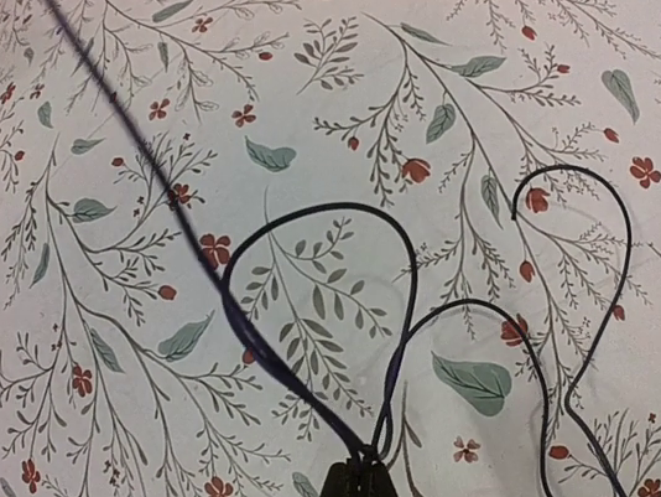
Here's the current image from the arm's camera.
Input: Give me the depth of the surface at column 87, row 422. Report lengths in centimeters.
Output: 17.1 cm
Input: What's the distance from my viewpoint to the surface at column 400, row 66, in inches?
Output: 7.5 in
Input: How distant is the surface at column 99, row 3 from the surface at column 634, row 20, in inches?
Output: 14.6 in
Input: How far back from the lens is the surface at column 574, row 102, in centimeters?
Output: 16.9 cm
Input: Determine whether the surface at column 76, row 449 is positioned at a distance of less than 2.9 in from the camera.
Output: nope
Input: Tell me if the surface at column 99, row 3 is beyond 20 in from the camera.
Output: nope
